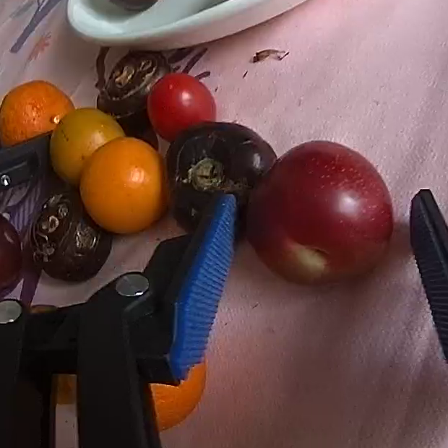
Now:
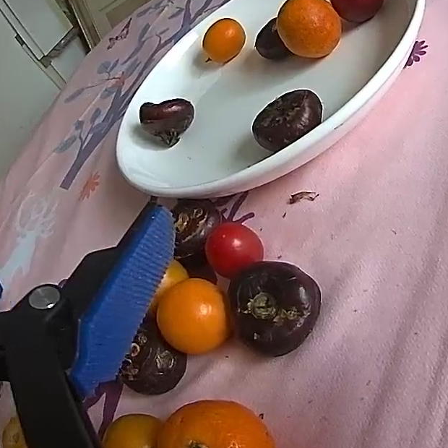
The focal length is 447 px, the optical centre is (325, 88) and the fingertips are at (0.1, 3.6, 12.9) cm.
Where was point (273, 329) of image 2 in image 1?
[216, 203]
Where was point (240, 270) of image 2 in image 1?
[185, 130]
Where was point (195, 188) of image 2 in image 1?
[144, 33]
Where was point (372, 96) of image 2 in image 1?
out of view
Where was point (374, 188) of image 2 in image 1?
[355, 52]
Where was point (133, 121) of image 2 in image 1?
out of view
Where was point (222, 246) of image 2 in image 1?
[166, 100]
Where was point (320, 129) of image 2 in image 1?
out of view
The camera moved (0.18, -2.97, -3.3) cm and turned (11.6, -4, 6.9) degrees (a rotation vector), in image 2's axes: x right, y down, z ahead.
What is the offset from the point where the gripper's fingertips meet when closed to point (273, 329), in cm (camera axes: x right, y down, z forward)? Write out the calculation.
Match in image 1: (216, 203)
Lens distortion: too large to triangulate
Depth by eye ~ 16.3 cm
Right of the camera ~ -2.1 cm
Down from the camera ~ 9.8 cm
Offset = (right, down, depth) - fingertips = (-2.1, 9.8, 16.3) - (0.1, 3.6, 12.9) = (-2.2, 6.2, 3.4) cm
If I closed now, would that point be between the fingertips? no
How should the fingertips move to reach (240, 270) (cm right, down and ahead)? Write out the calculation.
Match in image 1: (185, 130)
Lens distortion: too large to triangulate
Depth by eye ~ 19.1 cm
Right of the camera ~ -3.9 cm
Down from the camera ~ 8.4 cm
Offset = (right, down, depth) - fingertips = (-3.9, 8.4, 19.1) - (0.1, 3.6, 12.9) = (-4.0, 4.8, 6.2) cm
If I closed now, would that point be between the fingertips? no
